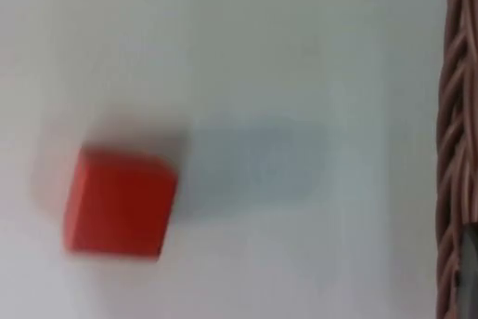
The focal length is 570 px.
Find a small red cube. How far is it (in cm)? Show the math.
Position in the image: (120, 204)
Endpoints: (69, 195), (171, 212)
Span in pixels = √((171 − 69)² + (212 − 195)²) = 103 px
True span ≈ 3.4 cm
Depth = focal length × true span / span in pixels = 570 × 3.4 / 103 = 18.8 cm
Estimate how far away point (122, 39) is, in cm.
19.8
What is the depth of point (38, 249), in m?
0.194
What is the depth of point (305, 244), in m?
0.238
